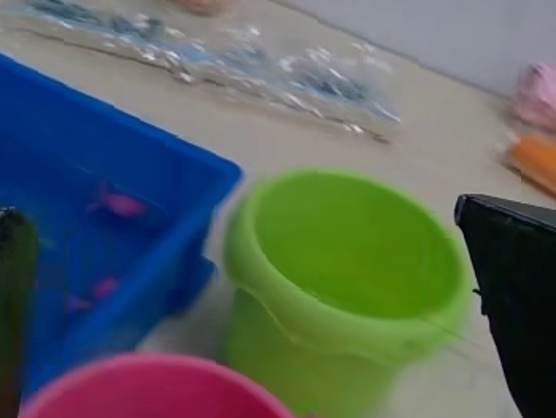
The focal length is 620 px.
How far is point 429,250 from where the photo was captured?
0.980ft

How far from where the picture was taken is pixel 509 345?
0.09 metres

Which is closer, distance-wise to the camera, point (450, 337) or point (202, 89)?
point (450, 337)

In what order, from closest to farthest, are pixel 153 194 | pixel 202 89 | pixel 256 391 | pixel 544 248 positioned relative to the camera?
pixel 544 248 < pixel 256 391 < pixel 153 194 < pixel 202 89

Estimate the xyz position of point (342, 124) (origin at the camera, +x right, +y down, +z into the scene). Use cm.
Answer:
(5.5, -7.4, 55.4)

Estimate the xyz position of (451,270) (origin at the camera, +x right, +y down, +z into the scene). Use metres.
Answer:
(0.075, 0.027, 0.281)

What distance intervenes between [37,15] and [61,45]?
0.108 feet

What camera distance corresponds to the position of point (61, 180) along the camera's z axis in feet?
1.20

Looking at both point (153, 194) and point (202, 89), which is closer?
point (153, 194)

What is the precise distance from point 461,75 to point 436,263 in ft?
1.46

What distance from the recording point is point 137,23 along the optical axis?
0.58 m

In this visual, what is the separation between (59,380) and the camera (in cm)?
17.4

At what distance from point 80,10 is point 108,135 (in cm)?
28.3

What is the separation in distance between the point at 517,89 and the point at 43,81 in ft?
1.64

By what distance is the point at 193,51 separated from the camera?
0.58 m

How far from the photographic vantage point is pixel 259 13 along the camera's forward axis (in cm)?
69.6

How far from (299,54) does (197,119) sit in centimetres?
18.1

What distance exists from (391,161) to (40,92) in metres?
0.29

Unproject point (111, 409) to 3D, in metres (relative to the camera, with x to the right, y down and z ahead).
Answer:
(-0.054, 0.065, 0.196)

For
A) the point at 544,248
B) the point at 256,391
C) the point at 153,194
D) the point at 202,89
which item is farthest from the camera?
the point at 202,89

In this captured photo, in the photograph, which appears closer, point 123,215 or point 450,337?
point 450,337

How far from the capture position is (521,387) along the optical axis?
86 mm

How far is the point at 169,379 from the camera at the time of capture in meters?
0.20
